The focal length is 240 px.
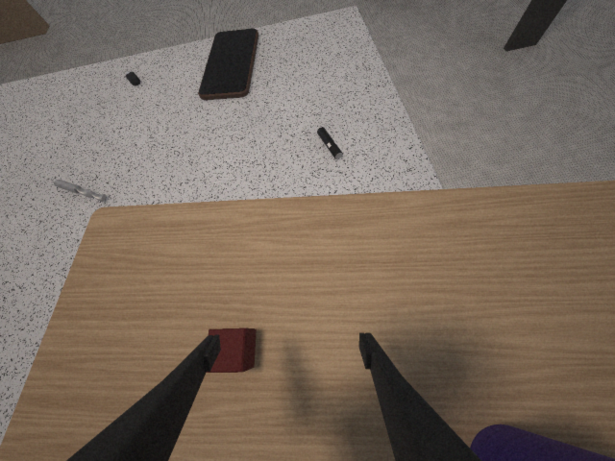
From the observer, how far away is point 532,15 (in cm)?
125.5

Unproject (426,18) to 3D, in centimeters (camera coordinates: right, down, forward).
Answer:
(78.7, -140.5, 161.0)

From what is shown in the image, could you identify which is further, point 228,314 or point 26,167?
point 26,167

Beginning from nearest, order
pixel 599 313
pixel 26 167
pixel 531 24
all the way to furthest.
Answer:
pixel 599 313
pixel 26 167
pixel 531 24

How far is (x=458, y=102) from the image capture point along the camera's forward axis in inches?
51.14

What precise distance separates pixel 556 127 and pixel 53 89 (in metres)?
1.814

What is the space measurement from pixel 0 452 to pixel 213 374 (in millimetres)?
179

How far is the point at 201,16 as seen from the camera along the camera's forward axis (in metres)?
1.912

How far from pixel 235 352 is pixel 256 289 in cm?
5.9

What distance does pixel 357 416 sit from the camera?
0.590 feet

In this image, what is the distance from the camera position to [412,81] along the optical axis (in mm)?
1396

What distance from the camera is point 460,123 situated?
4.077 feet

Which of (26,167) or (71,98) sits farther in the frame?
(71,98)

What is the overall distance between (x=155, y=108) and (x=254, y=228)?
252mm

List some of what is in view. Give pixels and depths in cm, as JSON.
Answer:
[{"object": "plug", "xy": [133, 78], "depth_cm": 36.6}, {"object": "block", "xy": [234, 350], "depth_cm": 17.9}, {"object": "phone", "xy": [230, 65], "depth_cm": 35.1}, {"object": "battery", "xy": [330, 143], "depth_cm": 27.3}]

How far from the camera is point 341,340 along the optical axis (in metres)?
0.201

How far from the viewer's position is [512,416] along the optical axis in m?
0.171

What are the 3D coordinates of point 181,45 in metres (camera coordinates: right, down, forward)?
(-0.207, -0.304, 0.399)
